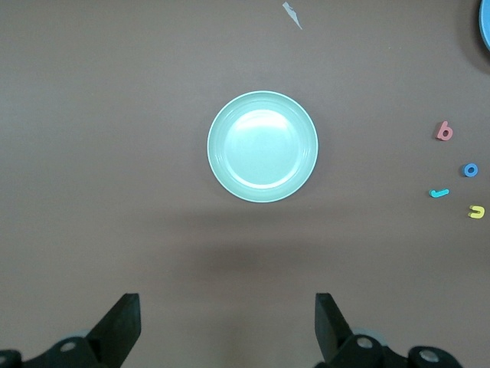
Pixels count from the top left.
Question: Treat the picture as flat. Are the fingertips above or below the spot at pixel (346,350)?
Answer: above

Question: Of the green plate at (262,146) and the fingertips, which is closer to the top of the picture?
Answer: the green plate at (262,146)

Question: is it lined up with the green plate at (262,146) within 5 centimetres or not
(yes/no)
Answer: no

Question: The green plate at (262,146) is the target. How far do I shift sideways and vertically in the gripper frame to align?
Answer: 3.8 centimetres to the right and 10.3 centimetres up

